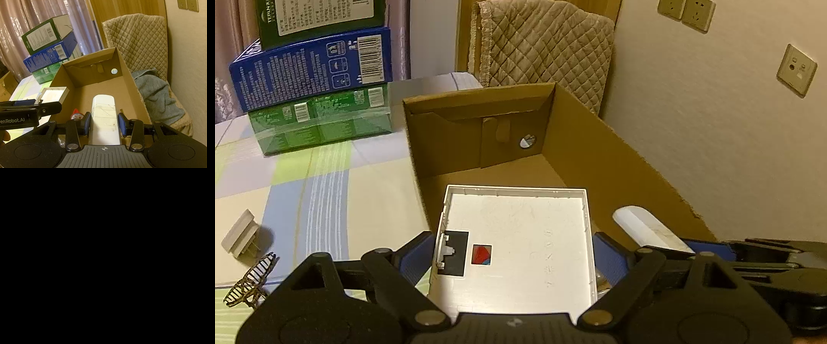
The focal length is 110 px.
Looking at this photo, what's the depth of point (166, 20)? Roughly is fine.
roughly 59 cm
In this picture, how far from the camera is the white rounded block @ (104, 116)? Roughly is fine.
roughly 13 cm
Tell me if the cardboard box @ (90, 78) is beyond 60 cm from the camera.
no
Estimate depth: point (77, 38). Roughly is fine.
roughly 140 cm
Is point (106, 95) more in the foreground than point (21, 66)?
yes
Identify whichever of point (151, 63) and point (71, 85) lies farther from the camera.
point (151, 63)
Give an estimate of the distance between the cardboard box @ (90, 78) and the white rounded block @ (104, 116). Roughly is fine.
roughly 32 cm
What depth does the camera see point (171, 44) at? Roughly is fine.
roughly 67 cm
